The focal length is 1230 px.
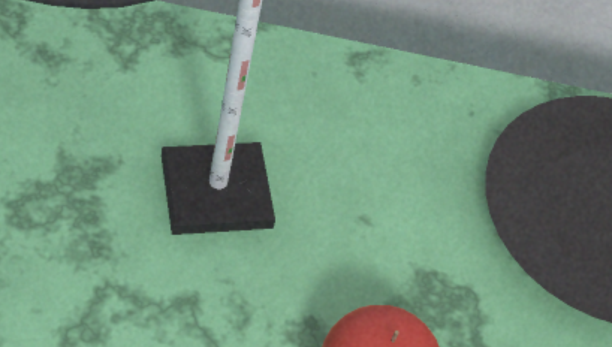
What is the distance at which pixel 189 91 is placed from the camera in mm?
890

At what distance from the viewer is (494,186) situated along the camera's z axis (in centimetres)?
86.8

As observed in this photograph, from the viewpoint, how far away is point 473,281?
2.743 feet

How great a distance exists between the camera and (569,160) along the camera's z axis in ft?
2.967

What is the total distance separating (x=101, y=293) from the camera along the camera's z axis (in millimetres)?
785

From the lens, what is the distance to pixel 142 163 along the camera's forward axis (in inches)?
33.38

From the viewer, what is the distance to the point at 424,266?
836mm

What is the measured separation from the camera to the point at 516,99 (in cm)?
93.6
